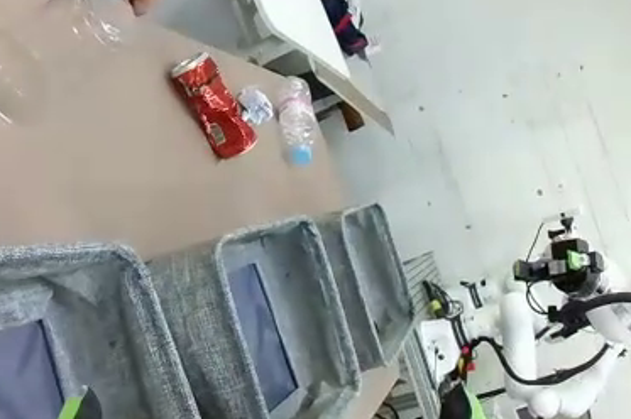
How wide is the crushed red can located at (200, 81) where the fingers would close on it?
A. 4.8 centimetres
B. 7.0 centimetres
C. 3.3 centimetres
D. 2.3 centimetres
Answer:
A. 4.8 centimetres
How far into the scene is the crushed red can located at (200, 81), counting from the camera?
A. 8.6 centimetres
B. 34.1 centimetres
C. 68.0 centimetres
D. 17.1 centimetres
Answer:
C. 68.0 centimetres
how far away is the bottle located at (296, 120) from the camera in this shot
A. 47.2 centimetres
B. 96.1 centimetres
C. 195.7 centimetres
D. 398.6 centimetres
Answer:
B. 96.1 centimetres
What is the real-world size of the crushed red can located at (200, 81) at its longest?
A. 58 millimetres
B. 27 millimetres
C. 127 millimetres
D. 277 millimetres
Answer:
C. 127 millimetres
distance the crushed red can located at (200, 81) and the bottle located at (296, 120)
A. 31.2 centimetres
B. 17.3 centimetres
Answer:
A. 31.2 centimetres
